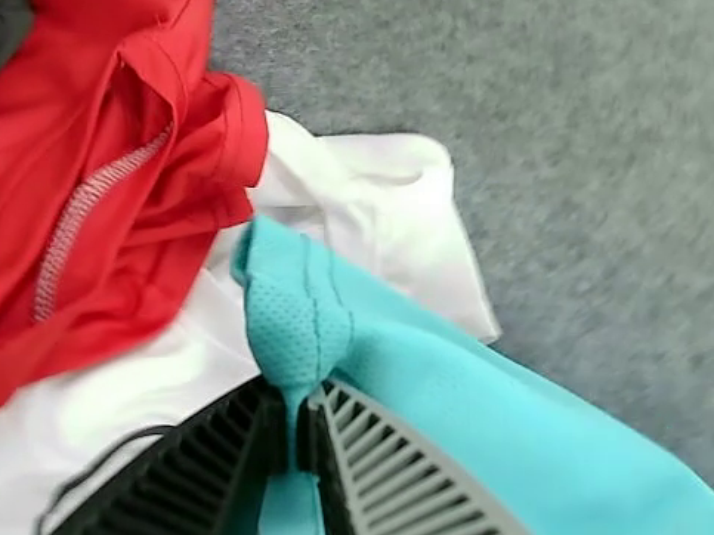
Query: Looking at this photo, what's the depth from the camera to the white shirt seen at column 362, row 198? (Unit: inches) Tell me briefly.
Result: 10.8 in or so.
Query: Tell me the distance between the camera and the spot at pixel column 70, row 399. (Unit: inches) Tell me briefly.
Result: Depth: 8.6 in.
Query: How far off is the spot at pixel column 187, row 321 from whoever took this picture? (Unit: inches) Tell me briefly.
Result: 9.3 in from the camera.
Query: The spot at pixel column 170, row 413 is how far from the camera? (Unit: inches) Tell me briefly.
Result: Its depth is about 8.9 in.
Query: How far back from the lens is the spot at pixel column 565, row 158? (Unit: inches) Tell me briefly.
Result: 12.1 in or so.
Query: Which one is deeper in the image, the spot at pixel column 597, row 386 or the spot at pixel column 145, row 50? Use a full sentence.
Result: The more distant is the spot at pixel column 597, row 386.
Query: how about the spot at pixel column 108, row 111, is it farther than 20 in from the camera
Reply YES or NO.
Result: NO.
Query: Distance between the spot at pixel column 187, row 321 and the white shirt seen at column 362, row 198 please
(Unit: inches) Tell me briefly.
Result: Estimated: 3.5 in.
